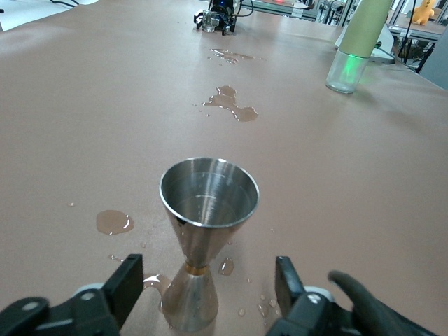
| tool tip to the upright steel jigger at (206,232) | 5.7 cm |
